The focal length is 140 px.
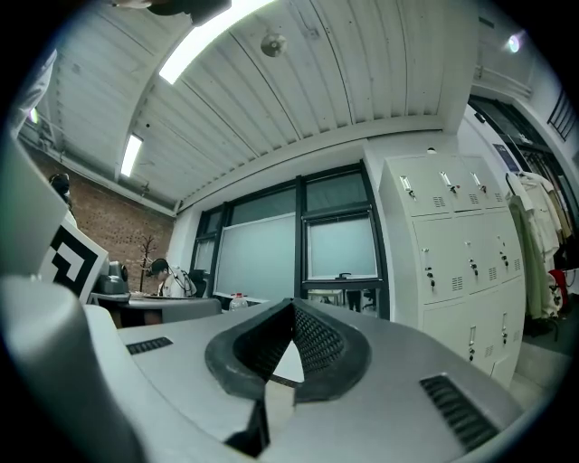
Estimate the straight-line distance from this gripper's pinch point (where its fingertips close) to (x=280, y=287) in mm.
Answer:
1645

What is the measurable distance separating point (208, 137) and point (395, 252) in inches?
99.75

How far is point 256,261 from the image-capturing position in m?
1.911

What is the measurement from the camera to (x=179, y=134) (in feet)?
4.560

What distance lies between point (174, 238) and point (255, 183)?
109.60 inches

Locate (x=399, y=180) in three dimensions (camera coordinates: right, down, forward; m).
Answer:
(0.635, -0.305, 0.652)

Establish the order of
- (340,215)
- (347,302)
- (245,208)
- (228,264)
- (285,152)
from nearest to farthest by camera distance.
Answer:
(347,302)
(340,215)
(285,152)
(228,264)
(245,208)

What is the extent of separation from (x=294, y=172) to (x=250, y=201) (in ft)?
3.484

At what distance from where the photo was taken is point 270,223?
6.602 feet

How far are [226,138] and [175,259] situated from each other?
9.079 feet

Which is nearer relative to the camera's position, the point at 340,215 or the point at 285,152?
the point at 340,215

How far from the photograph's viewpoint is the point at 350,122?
1.384 metres

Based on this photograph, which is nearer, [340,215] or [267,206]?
[340,215]

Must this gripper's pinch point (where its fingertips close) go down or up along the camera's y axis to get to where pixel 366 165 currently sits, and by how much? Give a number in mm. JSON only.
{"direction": "up", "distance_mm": 844}

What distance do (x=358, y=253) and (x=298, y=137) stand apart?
1.675 metres

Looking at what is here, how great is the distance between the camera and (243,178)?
2145 millimetres

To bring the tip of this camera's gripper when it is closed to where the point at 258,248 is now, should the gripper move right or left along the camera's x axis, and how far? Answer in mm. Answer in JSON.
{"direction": "left", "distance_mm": 483}

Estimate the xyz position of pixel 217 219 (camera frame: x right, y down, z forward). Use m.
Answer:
(-1.621, -0.282, 2.774)

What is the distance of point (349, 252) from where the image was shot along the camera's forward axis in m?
1.411

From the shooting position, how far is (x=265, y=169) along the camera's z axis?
6.439 feet

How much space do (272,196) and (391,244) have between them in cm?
189.3

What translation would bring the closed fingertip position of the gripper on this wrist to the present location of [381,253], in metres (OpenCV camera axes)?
(0.878, 0.156, 1.072)

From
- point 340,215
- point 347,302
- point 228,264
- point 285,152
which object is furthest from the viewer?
point 228,264

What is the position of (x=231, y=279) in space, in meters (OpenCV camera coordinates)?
(-0.970, 0.769, 2.025)

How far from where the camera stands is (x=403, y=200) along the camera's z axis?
24.17 inches

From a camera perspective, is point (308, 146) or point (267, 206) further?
point (267, 206)

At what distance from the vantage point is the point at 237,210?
2628 millimetres
